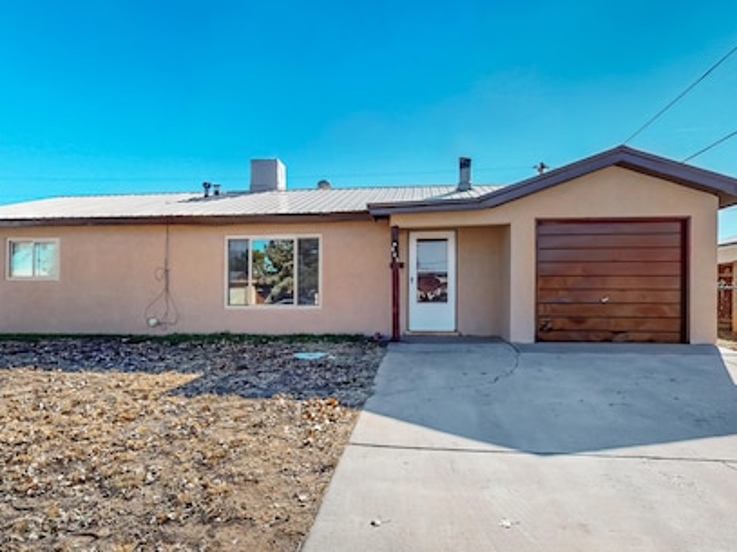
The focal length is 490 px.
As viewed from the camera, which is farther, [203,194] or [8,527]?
[203,194]

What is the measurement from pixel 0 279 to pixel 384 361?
31.2 ft

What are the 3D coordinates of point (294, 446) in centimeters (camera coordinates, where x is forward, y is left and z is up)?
(387, 60, -138)

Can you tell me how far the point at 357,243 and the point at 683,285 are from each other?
5.96 m

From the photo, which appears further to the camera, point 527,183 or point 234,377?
point 527,183

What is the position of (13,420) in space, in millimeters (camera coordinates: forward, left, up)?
(4505, 3344, -1367)

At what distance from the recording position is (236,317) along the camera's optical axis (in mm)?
10414

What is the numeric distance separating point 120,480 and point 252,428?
1.26m

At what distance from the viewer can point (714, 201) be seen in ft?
27.2

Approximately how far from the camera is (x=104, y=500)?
292 cm

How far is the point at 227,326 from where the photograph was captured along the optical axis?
10.4 meters

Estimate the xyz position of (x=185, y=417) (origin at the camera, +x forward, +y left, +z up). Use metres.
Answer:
(4.63, 1.77, -1.37)

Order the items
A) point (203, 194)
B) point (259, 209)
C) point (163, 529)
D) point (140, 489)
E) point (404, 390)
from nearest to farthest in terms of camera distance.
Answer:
point (163, 529)
point (140, 489)
point (404, 390)
point (259, 209)
point (203, 194)

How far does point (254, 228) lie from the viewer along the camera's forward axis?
34.0 feet

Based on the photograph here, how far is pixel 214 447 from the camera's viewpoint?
378 cm

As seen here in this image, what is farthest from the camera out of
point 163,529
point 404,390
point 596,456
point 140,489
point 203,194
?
point 203,194

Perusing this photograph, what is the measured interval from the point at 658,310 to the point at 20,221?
13.0 m

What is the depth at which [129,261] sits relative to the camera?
1076 cm

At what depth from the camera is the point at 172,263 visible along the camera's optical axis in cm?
1062

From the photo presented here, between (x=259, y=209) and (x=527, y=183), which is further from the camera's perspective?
(x=259, y=209)

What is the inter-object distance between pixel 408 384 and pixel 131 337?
7211 millimetres

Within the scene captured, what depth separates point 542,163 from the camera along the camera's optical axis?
12.6 meters

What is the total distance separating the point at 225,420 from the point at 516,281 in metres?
5.84
